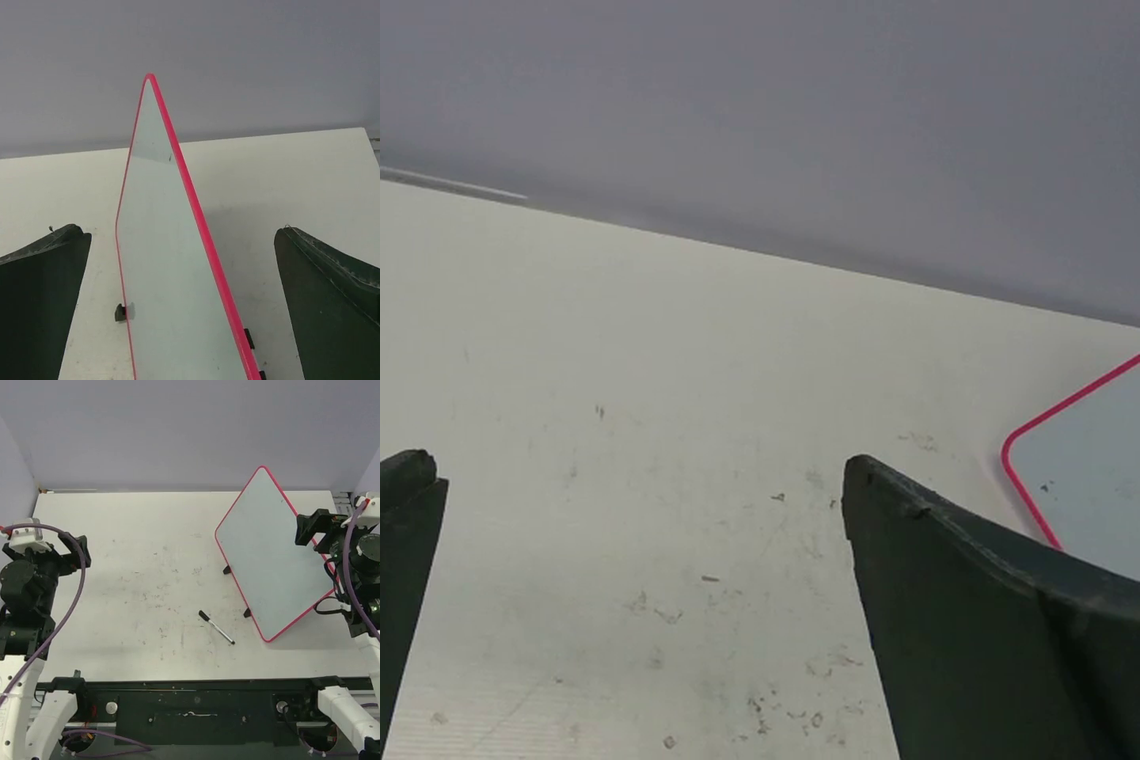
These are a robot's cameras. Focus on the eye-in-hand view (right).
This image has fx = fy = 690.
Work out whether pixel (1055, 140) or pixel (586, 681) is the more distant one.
pixel (1055, 140)
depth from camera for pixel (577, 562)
roughly 17.9 inches
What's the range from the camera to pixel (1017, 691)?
roughly 3.1 inches
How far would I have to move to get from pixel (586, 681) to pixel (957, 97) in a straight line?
roughly 21.6 inches
